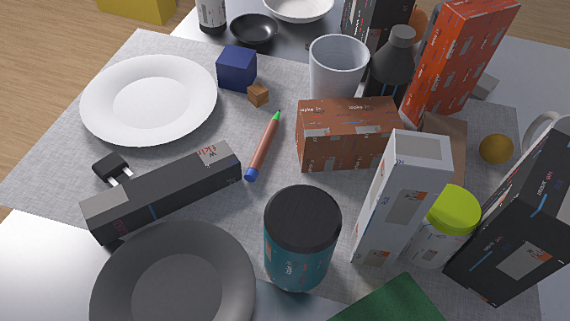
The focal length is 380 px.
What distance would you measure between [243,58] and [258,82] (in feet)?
0.141

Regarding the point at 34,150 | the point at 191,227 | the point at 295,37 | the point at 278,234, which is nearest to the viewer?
the point at 278,234

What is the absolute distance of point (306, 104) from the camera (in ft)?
1.620

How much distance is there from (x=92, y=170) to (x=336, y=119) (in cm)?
32.8

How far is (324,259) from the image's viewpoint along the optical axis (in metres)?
0.360

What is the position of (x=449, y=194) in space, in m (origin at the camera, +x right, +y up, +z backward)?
(0.168, -0.035, -0.388)

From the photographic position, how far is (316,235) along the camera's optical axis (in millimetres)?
338

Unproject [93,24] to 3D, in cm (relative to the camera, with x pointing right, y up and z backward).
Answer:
(-95.9, 68.1, -193.0)

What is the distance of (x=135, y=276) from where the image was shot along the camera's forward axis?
414mm

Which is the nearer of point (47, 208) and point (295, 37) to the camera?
point (47, 208)

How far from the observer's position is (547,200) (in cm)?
30.8

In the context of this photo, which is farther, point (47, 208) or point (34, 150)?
point (34, 150)

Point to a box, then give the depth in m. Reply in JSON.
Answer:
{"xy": [344, 132], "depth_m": 0.467}

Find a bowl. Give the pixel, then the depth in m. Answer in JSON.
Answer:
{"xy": [297, 0], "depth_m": 0.780}

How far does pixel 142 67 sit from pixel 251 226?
33.7 cm

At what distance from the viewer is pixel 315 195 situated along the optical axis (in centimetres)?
36.5

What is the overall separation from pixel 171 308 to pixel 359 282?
20.8 cm

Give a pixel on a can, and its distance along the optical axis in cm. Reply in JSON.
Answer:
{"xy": [300, 236], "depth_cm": 33.7}

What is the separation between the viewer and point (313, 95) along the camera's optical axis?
0.542 metres

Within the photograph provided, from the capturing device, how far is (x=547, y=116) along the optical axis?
47.6 centimetres
